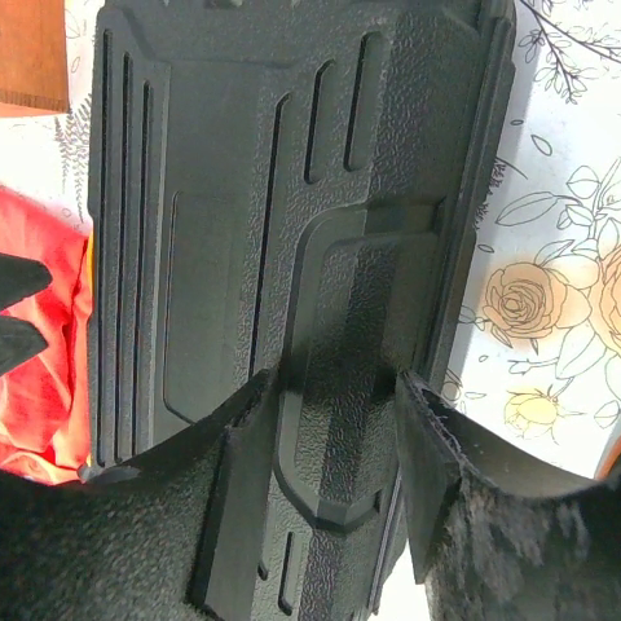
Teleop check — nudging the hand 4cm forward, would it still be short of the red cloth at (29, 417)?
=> yep
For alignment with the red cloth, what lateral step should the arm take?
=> 20.2cm to the left
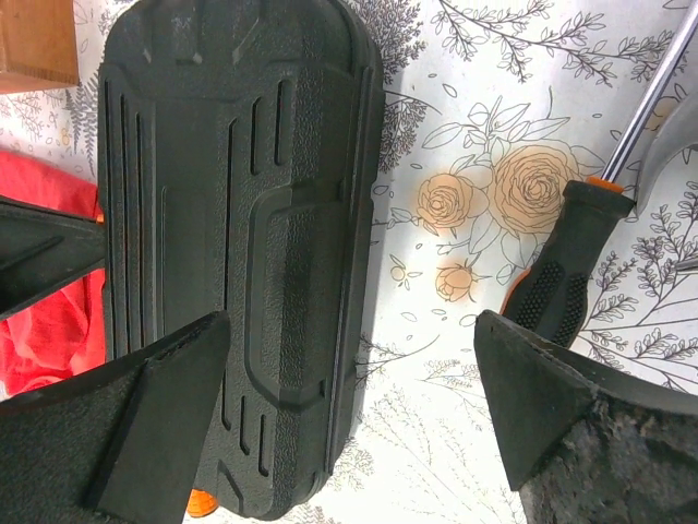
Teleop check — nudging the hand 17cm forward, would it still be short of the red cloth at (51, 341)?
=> nope
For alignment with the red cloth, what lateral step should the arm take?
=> 23.3cm to the left
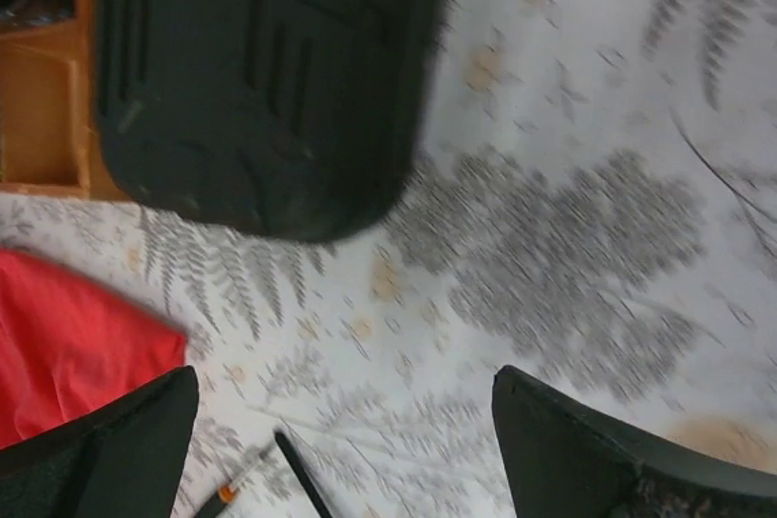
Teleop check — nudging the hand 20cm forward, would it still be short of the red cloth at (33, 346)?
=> nope
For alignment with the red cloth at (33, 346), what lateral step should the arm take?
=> 22.3cm to the left
